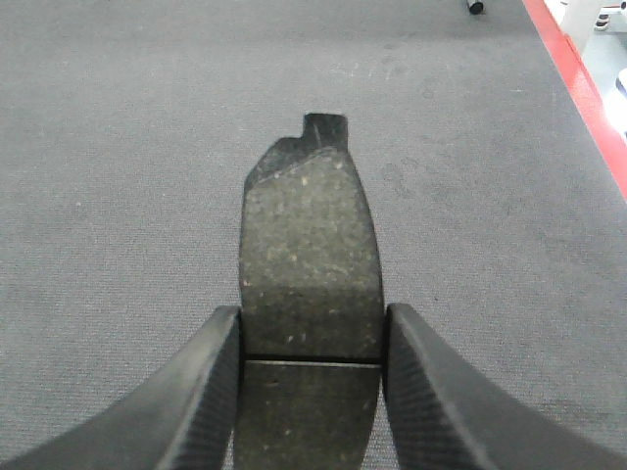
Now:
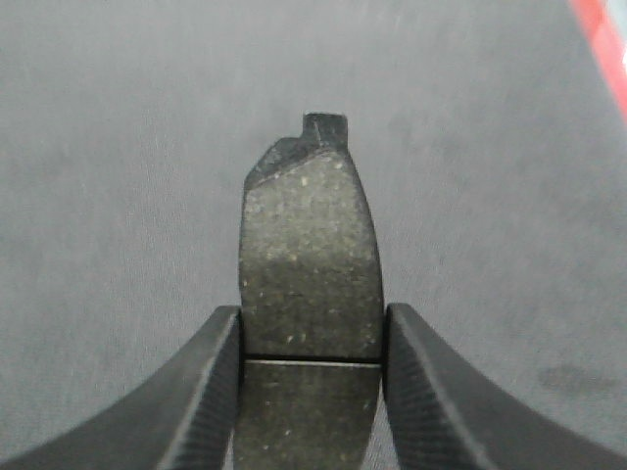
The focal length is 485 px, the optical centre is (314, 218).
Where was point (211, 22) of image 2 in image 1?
[213, 82]
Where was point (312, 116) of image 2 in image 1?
moved
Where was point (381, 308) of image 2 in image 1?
on the gripper
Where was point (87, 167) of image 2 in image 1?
[97, 219]
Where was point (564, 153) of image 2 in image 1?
[549, 194]
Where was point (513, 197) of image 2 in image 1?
[502, 237]
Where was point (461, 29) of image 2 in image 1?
[447, 82]
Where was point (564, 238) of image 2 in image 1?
[552, 275]
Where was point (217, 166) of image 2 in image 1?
[219, 215]
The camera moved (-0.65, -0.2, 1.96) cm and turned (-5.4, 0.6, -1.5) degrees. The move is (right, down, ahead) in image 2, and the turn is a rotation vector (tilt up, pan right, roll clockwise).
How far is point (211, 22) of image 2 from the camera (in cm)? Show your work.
Match in image 1: (213, 82)
Lens distortion: small
Without the rotation = (213, 82) rotated by (5.4, -0.6, 1.5) degrees = (209, 28)
Shift in y = 28 - 22 = 6 px, too small to triangulate
Depth ~ 52.1 cm
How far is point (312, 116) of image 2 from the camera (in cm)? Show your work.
Match in image 1: it moved, so can't triangulate
Depth ~ 13.8 cm
